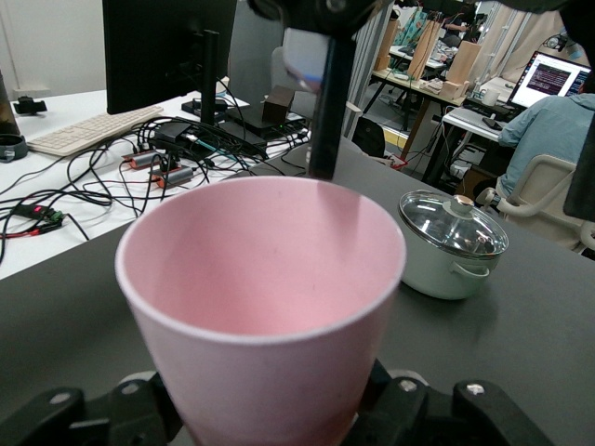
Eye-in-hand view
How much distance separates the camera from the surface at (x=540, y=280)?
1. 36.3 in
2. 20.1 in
1.
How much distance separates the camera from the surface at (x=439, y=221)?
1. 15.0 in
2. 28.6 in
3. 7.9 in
2.
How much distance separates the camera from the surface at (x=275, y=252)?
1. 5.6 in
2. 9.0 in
1.
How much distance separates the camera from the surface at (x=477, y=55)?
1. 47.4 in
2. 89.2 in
2.
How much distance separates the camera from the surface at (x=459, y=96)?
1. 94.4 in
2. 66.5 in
1.
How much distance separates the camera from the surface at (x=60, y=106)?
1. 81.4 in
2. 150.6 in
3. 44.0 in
3.
